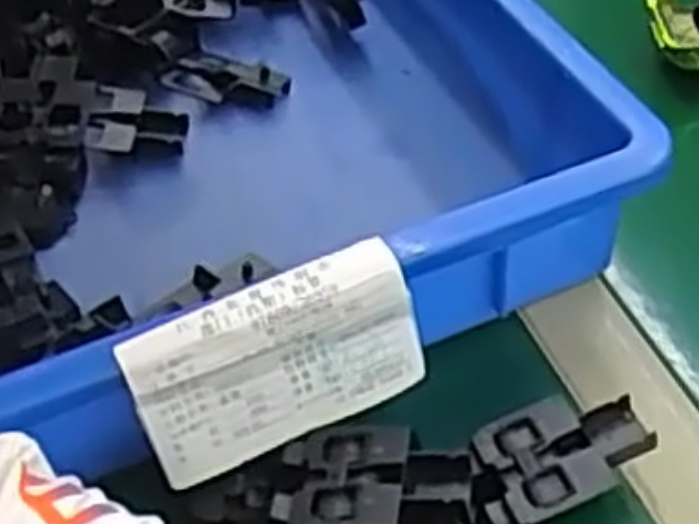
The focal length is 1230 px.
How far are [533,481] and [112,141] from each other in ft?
0.837

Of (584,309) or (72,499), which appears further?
(584,309)

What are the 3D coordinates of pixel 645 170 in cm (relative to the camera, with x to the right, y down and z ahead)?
(11.3, -3.5, 46.3)

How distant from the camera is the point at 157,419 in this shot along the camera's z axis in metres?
0.427

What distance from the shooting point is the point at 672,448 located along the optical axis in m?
0.464

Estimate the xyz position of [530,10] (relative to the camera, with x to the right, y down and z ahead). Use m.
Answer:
(0.078, -0.110, 0.526)

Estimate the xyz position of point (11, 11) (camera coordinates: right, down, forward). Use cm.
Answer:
(-17.2, -12.8, 63.3)

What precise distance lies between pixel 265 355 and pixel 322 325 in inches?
0.86

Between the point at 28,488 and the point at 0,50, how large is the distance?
35.3 cm

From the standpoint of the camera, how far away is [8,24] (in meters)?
0.632

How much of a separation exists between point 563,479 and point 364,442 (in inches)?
2.81

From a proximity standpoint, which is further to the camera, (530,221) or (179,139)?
(179,139)

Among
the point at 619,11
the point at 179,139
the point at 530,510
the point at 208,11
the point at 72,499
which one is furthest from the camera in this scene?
the point at 619,11

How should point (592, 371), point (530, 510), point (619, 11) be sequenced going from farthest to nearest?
point (619, 11)
point (592, 371)
point (530, 510)

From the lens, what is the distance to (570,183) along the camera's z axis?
1.493ft

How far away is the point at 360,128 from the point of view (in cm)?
58.7

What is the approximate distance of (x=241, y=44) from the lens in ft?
2.095

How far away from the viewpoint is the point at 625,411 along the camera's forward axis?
1.478 ft

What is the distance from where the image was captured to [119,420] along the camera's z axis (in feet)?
1.408

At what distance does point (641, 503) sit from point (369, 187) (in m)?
0.198

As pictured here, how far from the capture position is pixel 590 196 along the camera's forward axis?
0.456 m

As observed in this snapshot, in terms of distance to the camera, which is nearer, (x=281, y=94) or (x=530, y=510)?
(x=530, y=510)

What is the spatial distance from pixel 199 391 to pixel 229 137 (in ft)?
0.647
